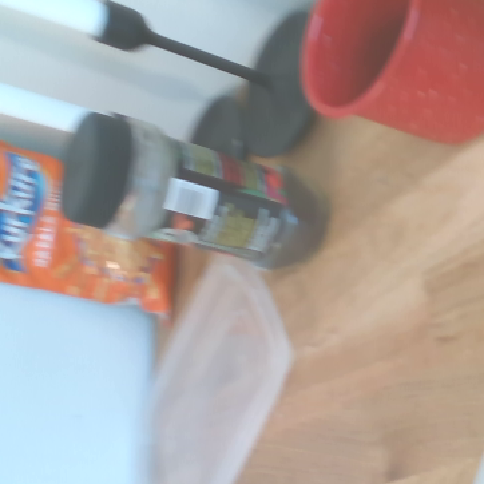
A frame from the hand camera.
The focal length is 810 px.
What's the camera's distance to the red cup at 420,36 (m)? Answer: 0.355 m.
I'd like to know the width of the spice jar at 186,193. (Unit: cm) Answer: 5.7 cm.
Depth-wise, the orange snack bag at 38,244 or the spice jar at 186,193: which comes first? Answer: The spice jar.
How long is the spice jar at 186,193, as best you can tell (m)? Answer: 0.165 m.
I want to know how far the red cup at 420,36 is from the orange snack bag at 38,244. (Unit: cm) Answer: 41.9 cm.
